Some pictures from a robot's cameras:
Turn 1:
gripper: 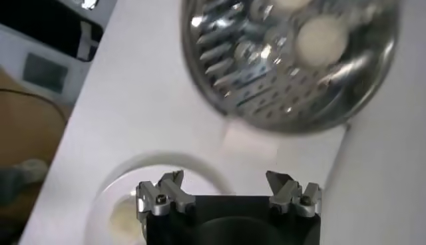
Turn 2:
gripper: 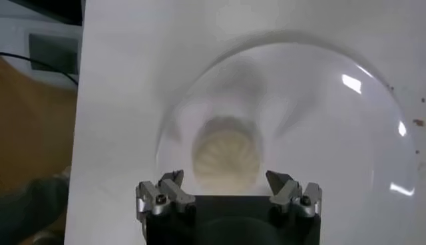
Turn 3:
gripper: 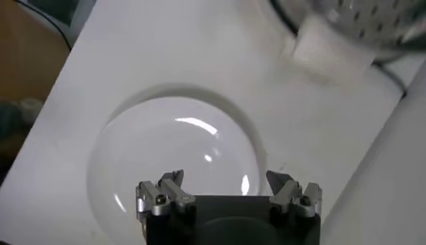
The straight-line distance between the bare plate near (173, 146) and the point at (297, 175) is 0.267m.
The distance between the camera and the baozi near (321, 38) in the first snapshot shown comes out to 0.341m.
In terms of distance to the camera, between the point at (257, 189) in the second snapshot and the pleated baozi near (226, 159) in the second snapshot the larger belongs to the point at (257, 189) in the second snapshot.
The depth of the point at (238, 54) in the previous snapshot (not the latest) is 0.256m.
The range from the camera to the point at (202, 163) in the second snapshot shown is 0.239m.
